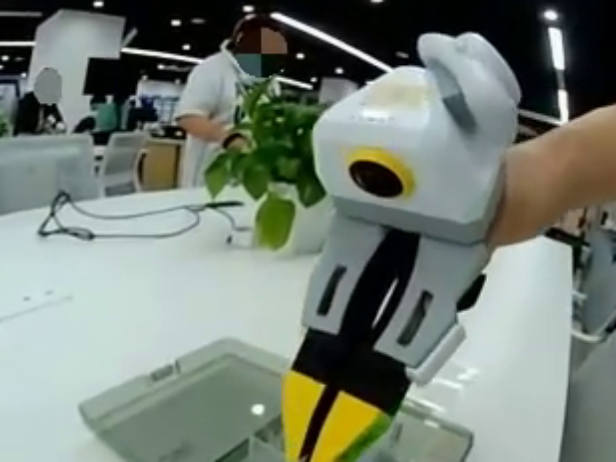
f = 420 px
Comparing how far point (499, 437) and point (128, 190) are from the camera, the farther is point (128, 190).
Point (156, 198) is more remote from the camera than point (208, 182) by 18.7 inches.
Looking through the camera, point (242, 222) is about 38.0 inches away.
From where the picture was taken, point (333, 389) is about 6.8 inches away.
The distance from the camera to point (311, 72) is 228.9 inches.
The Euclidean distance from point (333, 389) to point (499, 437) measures 9.2 inches.
